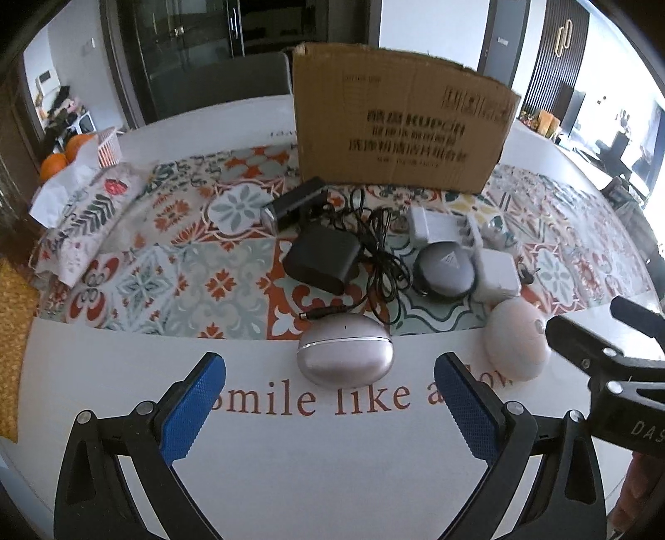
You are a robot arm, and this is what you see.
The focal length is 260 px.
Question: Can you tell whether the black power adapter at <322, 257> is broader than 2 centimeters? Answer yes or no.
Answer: yes

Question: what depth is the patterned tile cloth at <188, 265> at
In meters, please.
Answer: 0.222 meters

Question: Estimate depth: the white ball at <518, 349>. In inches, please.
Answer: 5.8 inches

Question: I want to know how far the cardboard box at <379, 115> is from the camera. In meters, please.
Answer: 0.199 meters

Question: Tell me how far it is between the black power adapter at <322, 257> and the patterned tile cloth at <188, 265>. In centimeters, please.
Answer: 13.5 centimeters

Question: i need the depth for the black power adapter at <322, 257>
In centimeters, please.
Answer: 19.3 centimeters

